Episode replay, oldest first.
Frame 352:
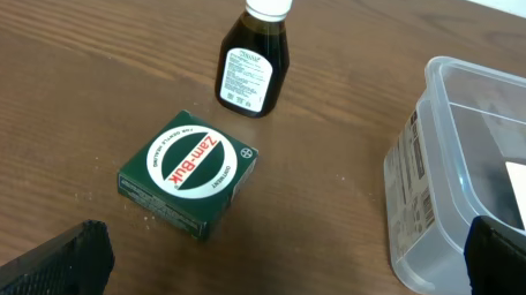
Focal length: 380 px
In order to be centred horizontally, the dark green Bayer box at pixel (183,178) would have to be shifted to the right.
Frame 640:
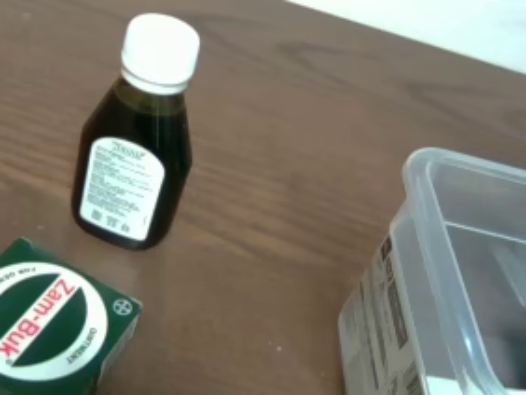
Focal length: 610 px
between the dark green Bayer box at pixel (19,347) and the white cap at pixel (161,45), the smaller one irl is the white cap.
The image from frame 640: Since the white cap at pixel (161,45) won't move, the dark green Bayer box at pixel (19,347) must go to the right in the image to meet it.
